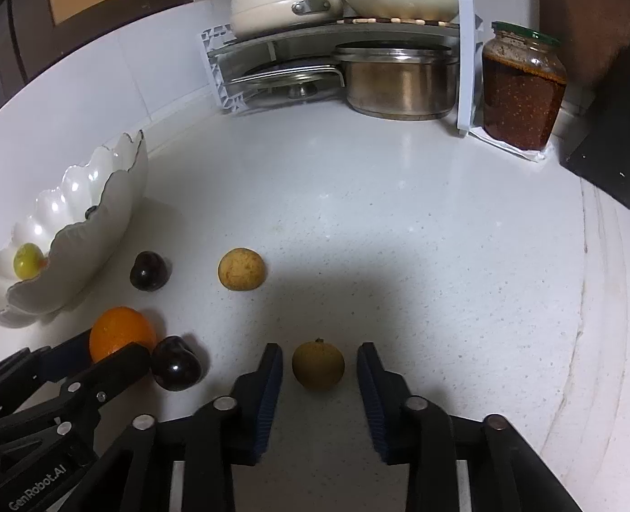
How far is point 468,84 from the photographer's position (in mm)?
202

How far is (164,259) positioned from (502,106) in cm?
35.6

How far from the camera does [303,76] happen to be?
0.330 m

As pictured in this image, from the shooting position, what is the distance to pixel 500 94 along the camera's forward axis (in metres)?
0.209

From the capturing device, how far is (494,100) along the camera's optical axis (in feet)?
0.724

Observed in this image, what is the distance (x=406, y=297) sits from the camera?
14.3cm

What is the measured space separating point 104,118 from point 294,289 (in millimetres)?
443

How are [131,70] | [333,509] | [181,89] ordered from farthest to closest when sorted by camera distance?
[181,89]
[131,70]
[333,509]

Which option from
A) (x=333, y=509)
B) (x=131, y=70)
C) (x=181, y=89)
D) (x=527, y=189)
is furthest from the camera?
(x=181, y=89)

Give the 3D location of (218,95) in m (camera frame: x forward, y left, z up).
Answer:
(0.401, 0.164, 0.276)

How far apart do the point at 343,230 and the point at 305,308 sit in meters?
0.063

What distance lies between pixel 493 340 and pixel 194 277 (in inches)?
7.31

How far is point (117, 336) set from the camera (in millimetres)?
116

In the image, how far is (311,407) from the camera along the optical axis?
0.112 meters

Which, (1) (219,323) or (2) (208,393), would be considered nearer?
(2) (208,393)

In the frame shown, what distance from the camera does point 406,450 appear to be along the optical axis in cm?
5.9

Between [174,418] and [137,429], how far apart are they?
71 millimetres

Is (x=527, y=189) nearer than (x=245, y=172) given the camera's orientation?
Yes

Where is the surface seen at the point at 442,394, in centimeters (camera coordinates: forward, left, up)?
(10.5, -5.7, -6.1)

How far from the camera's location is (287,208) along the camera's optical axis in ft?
0.691

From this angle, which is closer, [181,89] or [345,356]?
[345,356]

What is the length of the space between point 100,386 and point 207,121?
47.6 cm

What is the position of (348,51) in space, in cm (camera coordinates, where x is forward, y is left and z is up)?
(26.0, -3.8, 24.0)
